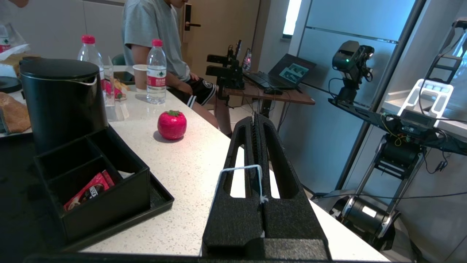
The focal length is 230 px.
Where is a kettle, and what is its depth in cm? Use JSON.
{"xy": [62, 90], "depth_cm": 39.3}
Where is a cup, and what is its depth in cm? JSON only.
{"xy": [140, 68], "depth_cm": 85.5}
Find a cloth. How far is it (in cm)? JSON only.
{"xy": [150, 17], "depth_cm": 115.8}
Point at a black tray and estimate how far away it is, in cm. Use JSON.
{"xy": [31, 235], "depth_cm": 32.3}
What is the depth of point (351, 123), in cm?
140.0
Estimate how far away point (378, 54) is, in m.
1.26
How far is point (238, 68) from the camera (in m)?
1.27
